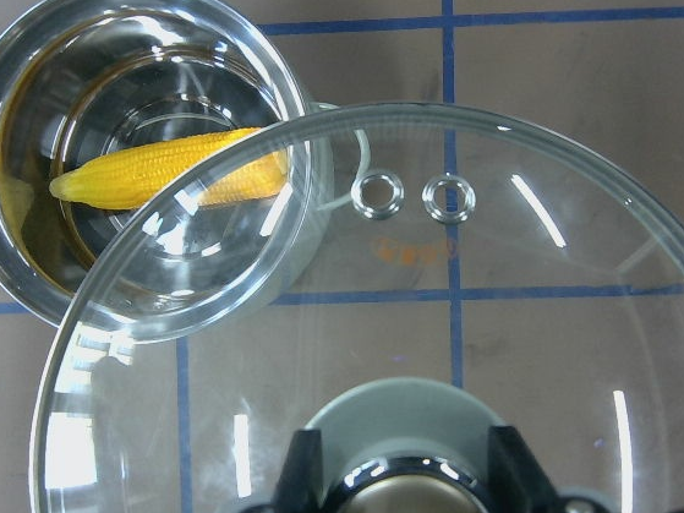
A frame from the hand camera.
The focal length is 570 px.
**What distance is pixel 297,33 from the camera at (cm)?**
49.2 cm

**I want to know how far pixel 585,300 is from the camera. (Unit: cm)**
48.0 cm

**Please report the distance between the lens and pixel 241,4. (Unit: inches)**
19.5 in

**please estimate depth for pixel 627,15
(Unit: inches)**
18.5 in

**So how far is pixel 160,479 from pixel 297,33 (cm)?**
38.9 cm

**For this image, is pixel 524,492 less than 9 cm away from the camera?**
No

